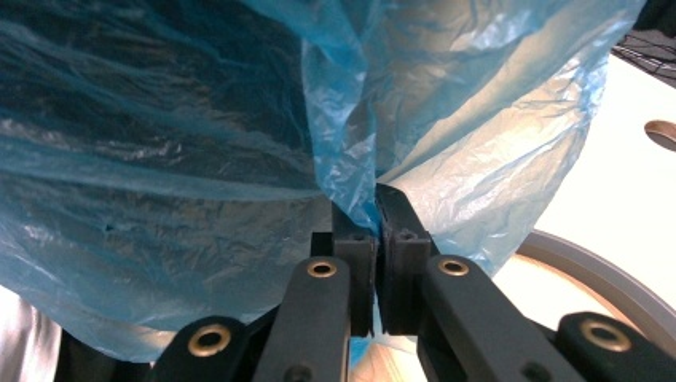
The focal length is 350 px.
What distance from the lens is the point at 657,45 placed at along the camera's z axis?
1683 millimetres

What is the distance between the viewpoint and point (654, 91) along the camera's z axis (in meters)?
0.402

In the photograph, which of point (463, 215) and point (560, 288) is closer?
point (463, 215)

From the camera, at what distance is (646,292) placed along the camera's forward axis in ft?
0.770

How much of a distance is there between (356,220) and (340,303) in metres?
0.034

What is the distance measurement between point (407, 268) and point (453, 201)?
3.44 inches

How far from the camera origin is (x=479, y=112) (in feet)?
0.454

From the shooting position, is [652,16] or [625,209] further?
[652,16]

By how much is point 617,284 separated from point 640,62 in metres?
1.925

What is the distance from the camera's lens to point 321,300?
2.44 inches

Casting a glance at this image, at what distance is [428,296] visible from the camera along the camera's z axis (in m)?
0.069

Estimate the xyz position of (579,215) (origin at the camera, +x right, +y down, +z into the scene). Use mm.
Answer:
(208, 21, 296)

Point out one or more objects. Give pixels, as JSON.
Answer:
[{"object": "grey ring", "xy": [606, 269]}, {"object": "bag", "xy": [200, 120]}]

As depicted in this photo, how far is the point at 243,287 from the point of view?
173 millimetres

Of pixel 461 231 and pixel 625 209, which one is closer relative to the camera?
pixel 461 231

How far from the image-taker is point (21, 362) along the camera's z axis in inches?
8.48

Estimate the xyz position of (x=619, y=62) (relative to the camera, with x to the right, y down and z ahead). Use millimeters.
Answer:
(358, -163, 436)

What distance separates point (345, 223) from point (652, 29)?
97.51 inches
